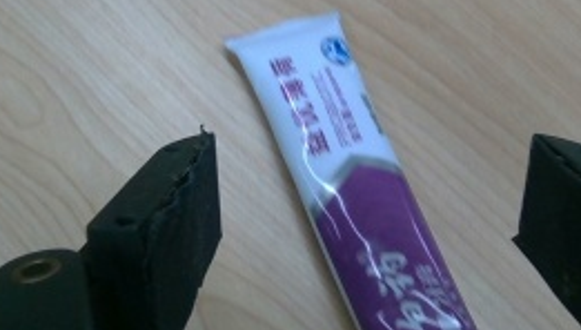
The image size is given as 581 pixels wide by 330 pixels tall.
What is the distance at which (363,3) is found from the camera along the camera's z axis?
0.20 meters

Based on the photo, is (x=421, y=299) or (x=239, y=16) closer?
(x=421, y=299)

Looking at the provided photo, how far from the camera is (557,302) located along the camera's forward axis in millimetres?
166

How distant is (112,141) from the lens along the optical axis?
17.3cm

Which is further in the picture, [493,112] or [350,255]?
[493,112]

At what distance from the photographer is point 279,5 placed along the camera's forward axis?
0.20 meters

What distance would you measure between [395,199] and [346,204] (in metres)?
0.02

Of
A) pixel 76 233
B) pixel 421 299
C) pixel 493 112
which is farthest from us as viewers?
pixel 493 112

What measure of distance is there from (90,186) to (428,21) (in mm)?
145

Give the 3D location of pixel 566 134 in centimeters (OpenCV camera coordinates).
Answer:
(11.2, -1.2, 18.7)

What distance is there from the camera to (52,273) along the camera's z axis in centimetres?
6.8

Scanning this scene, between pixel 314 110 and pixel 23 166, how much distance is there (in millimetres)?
99

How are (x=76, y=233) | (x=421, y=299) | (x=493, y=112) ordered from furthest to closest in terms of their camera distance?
(x=493, y=112) → (x=76, y=233) → (x=421, y=299)

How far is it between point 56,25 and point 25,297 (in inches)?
5.89

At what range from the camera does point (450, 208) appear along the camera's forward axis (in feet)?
0.57

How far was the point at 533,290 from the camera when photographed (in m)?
0.17

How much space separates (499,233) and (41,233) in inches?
6.13

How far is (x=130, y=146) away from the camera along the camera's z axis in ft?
0.57

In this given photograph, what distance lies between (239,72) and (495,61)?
10.6 centimetres

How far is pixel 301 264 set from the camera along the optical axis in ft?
0.54

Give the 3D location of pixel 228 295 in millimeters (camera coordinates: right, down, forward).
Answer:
(-19, 42, 160)

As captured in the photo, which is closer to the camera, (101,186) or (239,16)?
(101,186)

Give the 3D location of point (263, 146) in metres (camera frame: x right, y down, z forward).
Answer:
(-0.009, -0.007, 0.176)
